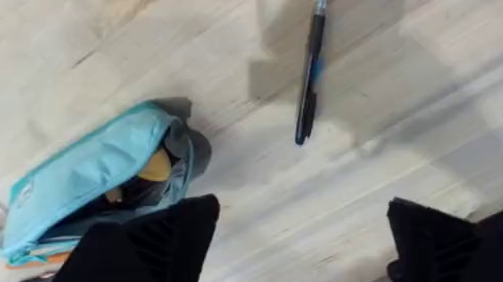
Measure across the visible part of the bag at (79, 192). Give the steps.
Real size ≈ 23.9 cm
Edge pixels: (1, 234), (198, 131)
Size in the image = √((198 − 1)² + (234 − 131)²) = 222 px
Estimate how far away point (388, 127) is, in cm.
39.5
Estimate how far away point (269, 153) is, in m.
0.411
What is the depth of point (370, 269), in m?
0.474
